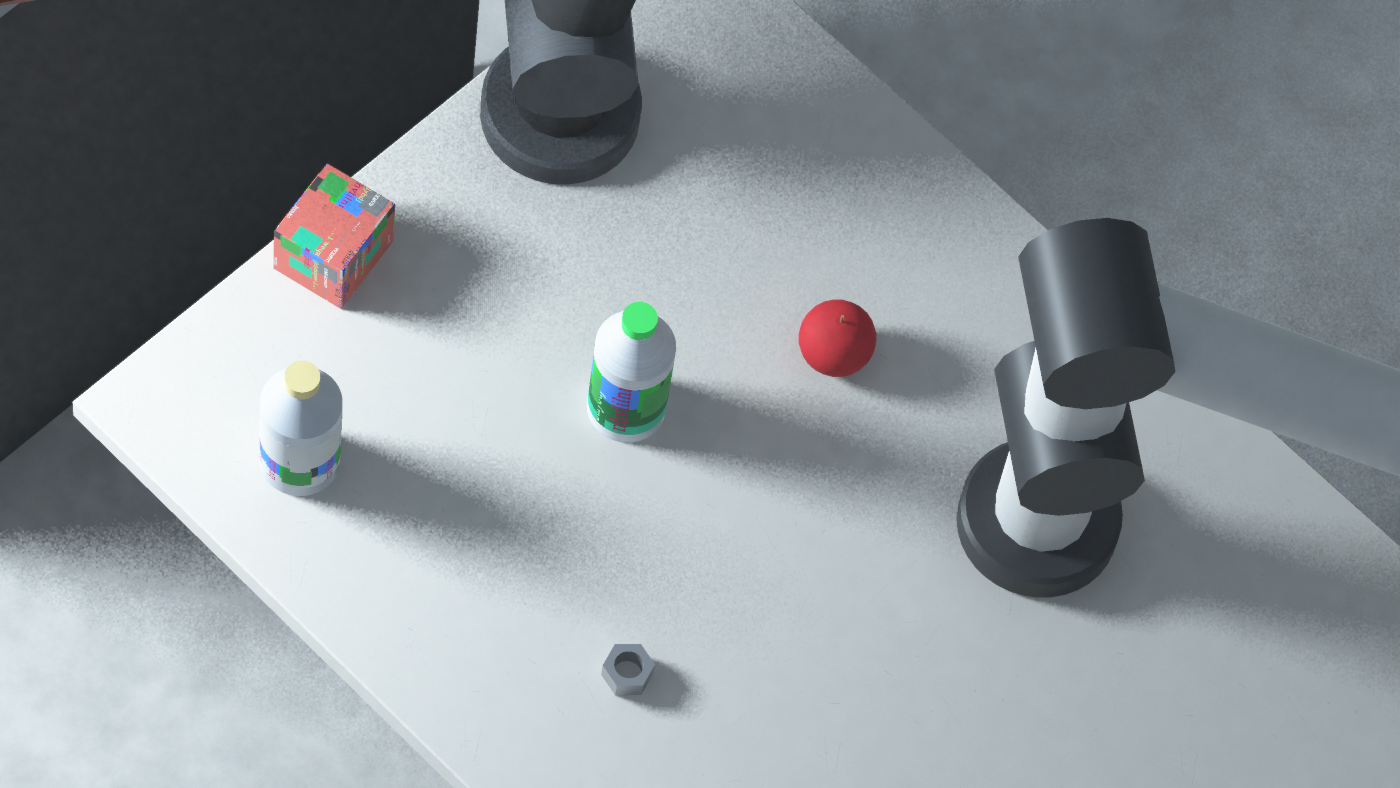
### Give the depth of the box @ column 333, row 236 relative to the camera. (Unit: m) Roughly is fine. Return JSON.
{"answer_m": 4.5}

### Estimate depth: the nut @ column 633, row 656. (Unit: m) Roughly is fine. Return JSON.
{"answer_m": 4.4}

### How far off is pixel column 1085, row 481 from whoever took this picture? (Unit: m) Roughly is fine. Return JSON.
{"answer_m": 4.3}

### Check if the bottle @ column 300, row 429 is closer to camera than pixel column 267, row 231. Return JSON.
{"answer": true}

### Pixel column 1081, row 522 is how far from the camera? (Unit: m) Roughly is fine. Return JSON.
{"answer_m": 4.5}

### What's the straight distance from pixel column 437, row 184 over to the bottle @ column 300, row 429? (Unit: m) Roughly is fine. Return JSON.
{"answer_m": 0.3}

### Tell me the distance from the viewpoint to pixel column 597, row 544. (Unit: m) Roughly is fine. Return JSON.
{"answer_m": 4.5}

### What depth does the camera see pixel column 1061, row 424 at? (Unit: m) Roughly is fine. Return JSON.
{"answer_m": 4.3}

